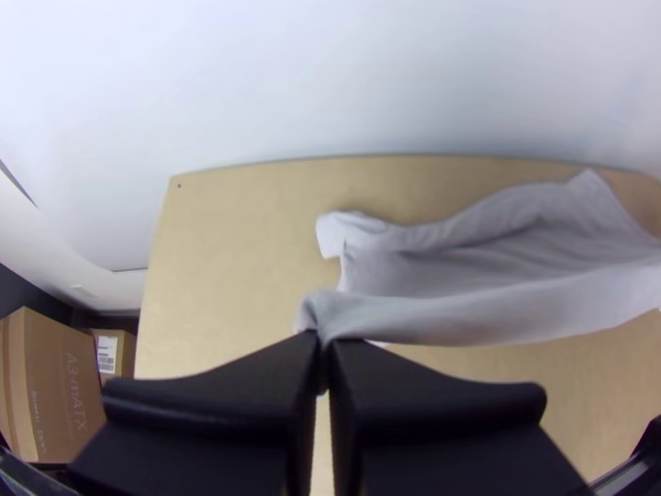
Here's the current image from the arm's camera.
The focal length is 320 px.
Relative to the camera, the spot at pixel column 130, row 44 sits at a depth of 27.7 centimeters.
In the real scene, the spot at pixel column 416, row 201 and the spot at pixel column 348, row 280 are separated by 16.7 centimeters, point to point.
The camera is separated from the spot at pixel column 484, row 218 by 41.9 centimeters.
